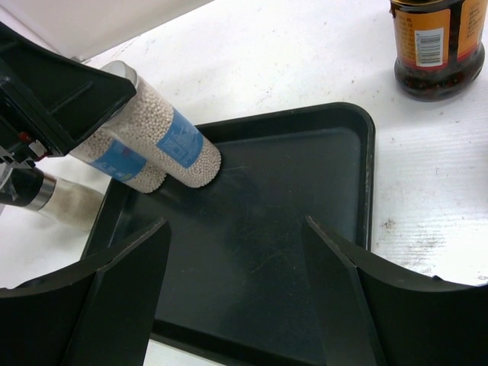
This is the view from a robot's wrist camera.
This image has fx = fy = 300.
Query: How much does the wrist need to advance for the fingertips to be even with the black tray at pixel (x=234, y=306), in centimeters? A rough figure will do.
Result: About 1 cm.
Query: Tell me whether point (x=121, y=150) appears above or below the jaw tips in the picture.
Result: Above.
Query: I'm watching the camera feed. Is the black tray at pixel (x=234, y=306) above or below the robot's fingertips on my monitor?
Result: Below.
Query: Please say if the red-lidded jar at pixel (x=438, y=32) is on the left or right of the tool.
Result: Right.
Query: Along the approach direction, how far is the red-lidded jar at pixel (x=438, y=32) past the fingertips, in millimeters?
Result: About 130 mm.
